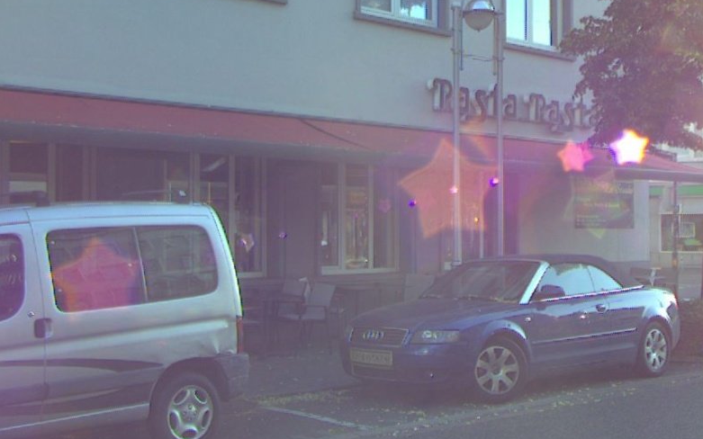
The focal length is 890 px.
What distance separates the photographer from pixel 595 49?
13.7 meters

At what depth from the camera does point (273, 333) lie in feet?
39.9

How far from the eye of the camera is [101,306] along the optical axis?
19.3 ft

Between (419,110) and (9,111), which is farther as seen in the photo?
(419,110)

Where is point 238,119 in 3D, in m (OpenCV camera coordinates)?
(-1.44, -1.23, 11.21)

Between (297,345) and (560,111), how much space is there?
7.77 meters

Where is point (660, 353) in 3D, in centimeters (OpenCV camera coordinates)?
(352, 147, 1027)

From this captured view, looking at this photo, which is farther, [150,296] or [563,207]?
[563,207]

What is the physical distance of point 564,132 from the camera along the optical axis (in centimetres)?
1682

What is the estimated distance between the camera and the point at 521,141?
49.3ft

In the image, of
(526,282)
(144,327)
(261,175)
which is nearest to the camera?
(144,327)

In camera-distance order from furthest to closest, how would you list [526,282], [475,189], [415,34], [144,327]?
[475,189] → [415,34] → [526,282] → [144,327]

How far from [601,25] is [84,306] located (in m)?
10.2

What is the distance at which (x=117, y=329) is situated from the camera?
19.6ft

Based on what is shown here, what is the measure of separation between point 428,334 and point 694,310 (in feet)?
16.8

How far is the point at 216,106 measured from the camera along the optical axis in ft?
37.9

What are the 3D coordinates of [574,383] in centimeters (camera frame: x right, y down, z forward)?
(227, 161, 913)

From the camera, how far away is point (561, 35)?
45.8ft

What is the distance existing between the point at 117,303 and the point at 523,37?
12.0 meters

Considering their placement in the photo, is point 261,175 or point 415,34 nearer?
point 261,175

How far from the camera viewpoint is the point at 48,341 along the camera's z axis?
5.62 meters

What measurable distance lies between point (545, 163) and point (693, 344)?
3334 mm

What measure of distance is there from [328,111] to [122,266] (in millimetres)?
7204
